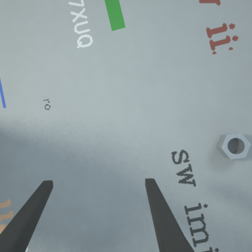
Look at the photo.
[request] So is the nut seen at x=240, y=146 further from the camera than 0.2 metres, would you say? (Y/N)
[reply] N
[request] The surface at x=55, y=78 is how far from the camera? Reply in plain English.
[reply] I'd say 0.145 metres.
[request] The surface at x=249, y=88 — depth? Reply in plain English.
[reply] Roughly 0.142 metres from the viewpoint.
[request] Compute the depth of the surface at x=227, y=46 in camera coordinates. Reply in plain English.
[reply] It's about 0.143 metres away.
[request] At what distance from the camera does the surface at x=78, y=61 appear? Reply in plain English.
[reply] About 0.145 metres from the camera.
[request] Camera-to-surface at x=42, y=158 range? Reply in plain English.
[reply] Looks like 0.143 metres.
